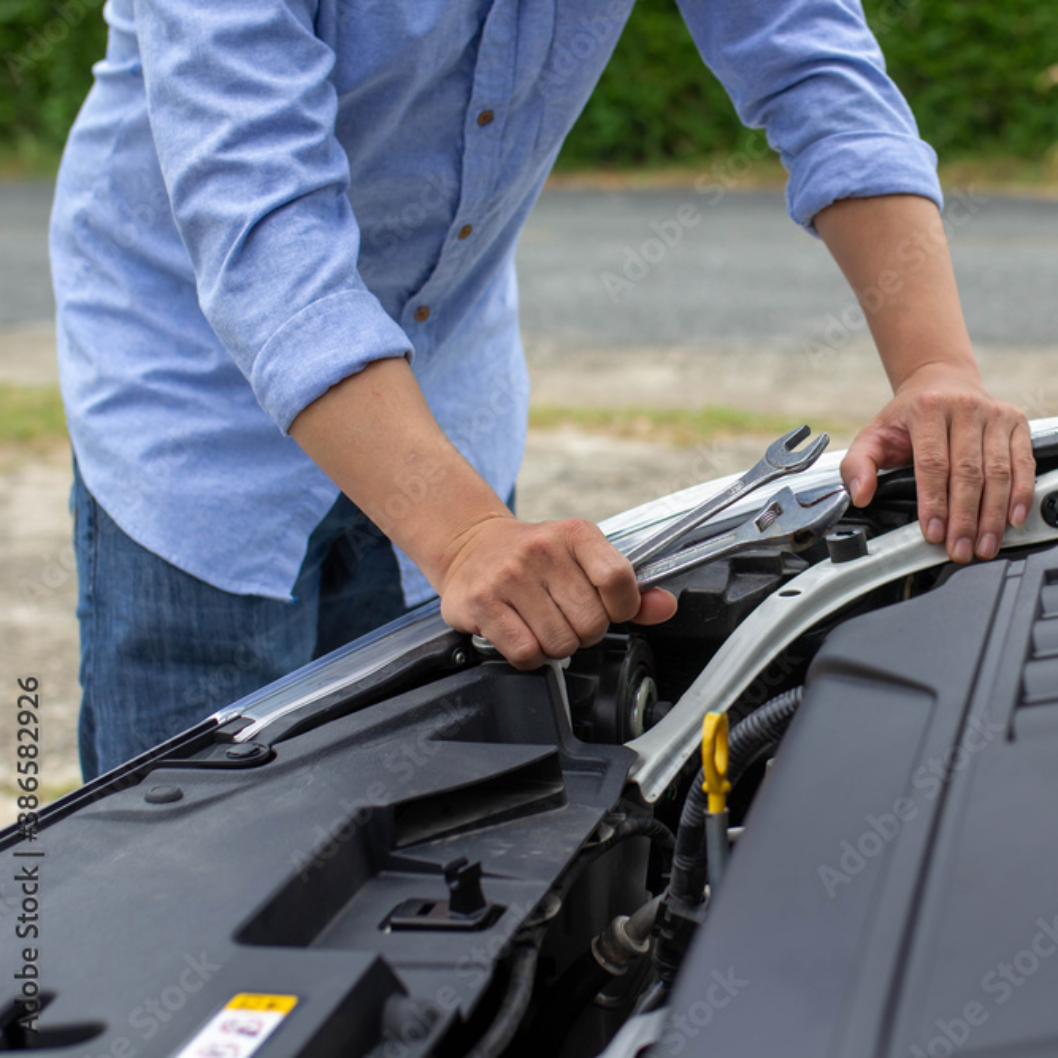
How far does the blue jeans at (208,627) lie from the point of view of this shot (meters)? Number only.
1.5
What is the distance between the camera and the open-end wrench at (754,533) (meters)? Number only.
1.3
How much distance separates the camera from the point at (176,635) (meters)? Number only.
1.5
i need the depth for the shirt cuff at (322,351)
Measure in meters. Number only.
1.2
